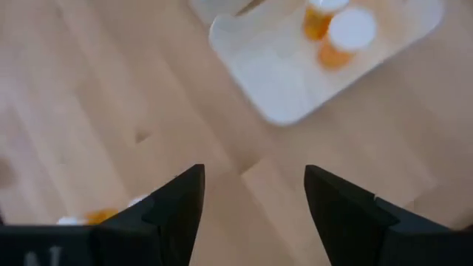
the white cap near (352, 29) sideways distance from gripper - Right by 10.7 cm.
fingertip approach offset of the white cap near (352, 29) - 16.5 cm.
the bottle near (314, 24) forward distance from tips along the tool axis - 21.6 cm.
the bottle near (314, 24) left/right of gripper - Right.
